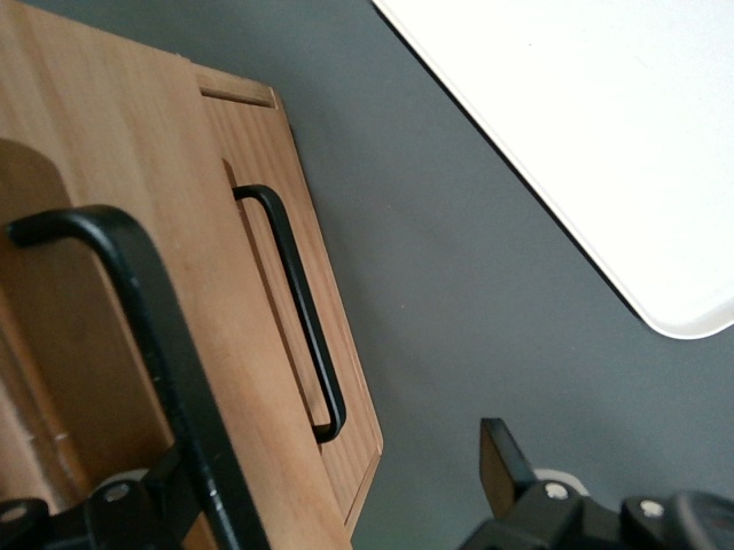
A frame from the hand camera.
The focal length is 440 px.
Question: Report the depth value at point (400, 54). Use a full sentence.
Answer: From the viewpoint of this photo, point (400, 54) is 333 millimeters away.

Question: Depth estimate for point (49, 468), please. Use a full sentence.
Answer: The depth of point (49, 468) is 110 millimeters.

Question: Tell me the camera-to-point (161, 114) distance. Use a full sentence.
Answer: The estimated depth of point (161, 114) from the camera is 178 millimeters.

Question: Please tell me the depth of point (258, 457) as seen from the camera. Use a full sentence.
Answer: From the lens, point (258, 457) is about 188 millimeters away.

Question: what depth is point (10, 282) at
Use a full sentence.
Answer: Point (10, 282) lies at roughly 108 millimeters from the camera.

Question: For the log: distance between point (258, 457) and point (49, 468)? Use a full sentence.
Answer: The distance from point (258, 457) to point (49, 468) is 89 millimeters.

